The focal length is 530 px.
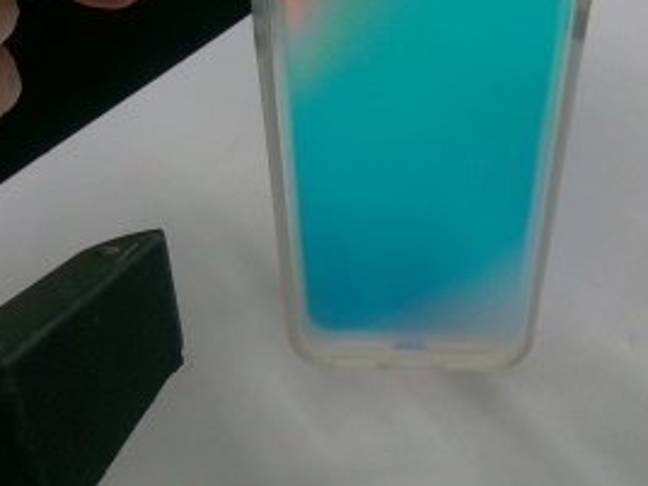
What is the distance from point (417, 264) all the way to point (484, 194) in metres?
0.03

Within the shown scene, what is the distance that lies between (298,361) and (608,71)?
0.21 metres

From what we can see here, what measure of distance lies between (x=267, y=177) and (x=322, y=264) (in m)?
0.17

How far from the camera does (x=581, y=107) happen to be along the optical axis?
25.1 cm

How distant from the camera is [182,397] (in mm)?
236

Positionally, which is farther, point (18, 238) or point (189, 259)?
point (18, 238)

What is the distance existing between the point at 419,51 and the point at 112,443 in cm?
9.6

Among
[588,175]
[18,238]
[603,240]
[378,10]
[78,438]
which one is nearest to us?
[78,438]

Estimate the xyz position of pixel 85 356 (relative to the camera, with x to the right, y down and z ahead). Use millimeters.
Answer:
(-30, 14, 71)

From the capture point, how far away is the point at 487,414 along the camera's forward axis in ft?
0.58

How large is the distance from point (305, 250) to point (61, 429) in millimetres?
86

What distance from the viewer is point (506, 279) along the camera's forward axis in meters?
0.14

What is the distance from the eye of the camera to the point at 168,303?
90 mm

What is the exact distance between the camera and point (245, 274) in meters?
0.27

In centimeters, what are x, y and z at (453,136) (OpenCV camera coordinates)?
(3.1, -2.6, 12.5)

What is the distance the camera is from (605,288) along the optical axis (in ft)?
0.61

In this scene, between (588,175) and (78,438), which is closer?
(78,438)

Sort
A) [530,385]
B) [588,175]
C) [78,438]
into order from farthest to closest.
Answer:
[588,175] → [530,385] → [78,438]

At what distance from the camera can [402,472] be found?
0.18 meters

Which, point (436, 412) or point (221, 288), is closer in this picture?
point (436, 412)

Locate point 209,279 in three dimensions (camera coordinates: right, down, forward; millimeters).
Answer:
(-57, 19, 277)

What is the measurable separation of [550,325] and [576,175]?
7.8cm

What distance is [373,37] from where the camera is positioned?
11.7 cm
